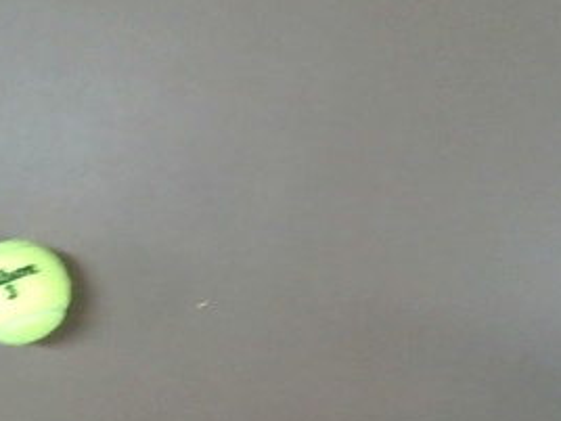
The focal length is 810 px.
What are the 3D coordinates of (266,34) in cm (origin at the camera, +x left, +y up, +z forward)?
(1.0, 12.0, 56.7)

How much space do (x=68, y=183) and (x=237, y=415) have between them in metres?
0.201

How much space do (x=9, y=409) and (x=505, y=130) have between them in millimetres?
396

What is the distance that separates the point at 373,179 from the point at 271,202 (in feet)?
0.235

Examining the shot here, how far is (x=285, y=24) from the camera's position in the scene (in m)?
0.567

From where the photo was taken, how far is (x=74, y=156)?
22.22 inches

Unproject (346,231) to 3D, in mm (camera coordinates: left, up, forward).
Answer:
(-44, -15, 562)

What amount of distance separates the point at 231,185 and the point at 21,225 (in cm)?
15.1

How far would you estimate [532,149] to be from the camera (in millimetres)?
563

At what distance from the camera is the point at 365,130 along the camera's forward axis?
0.564 metres

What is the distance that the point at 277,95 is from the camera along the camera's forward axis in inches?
22.25

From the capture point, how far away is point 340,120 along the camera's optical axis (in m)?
0.564

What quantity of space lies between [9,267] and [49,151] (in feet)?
0.321

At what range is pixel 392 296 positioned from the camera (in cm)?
56.0

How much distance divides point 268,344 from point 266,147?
0.136m

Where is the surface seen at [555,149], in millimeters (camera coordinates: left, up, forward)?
(-184, 40, 563)

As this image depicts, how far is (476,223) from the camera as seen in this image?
562 millimetres

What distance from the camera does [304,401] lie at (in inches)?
21.98
